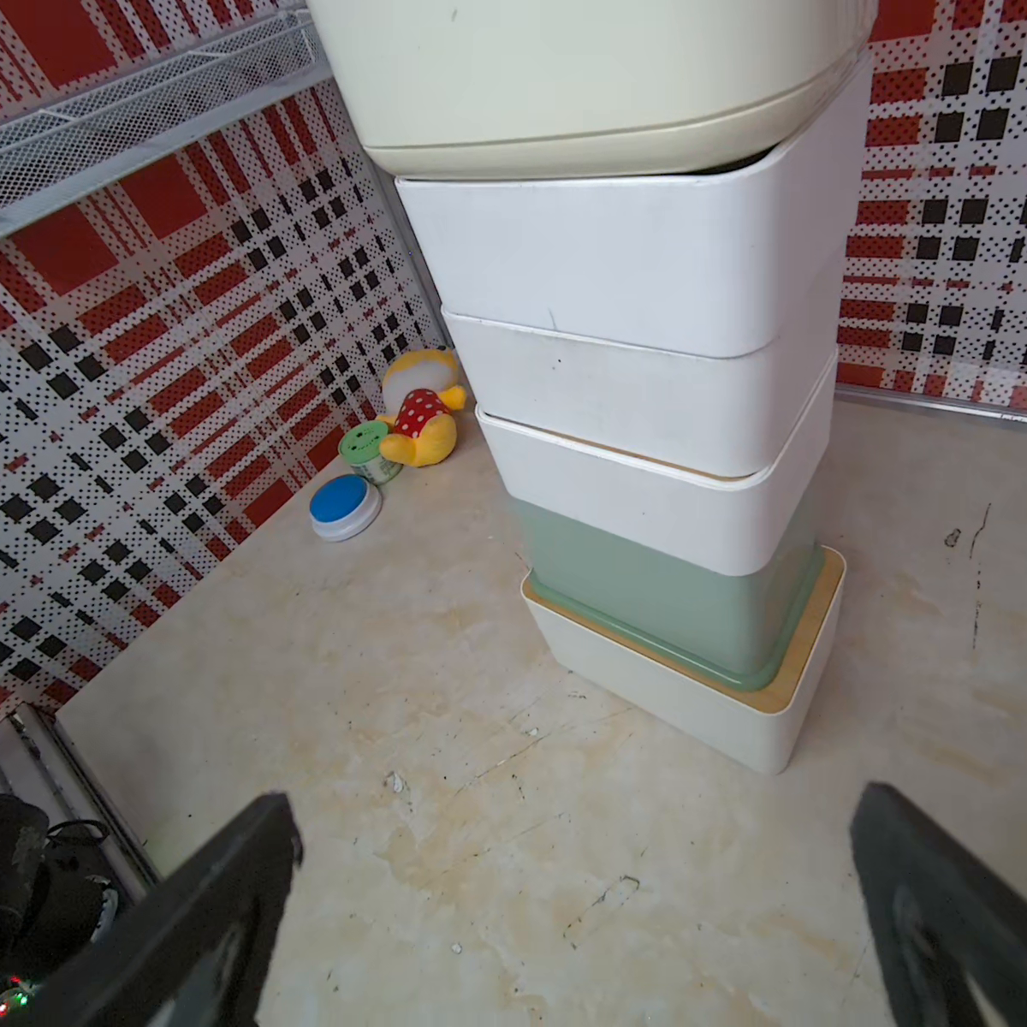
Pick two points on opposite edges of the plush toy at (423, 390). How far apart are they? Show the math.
Actual size ≈ 15.5 cm
Endpoints: (414, 465), (429, 350)
Size in pixels = √((429 − 414)² + (465 − 350)²) = 116 px
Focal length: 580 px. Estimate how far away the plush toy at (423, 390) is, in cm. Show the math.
Depth = focal length × actual size / size in pixels = 580 × 15.5 / 116 = 77.5 cm
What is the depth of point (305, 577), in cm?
67.0
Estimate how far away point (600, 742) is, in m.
0.456
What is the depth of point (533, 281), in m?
0.242
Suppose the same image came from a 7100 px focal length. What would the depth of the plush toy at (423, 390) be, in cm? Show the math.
Depth = focal length × actual size / size in pixels = 7100 × 15.5 / 116 = 948.7 cm
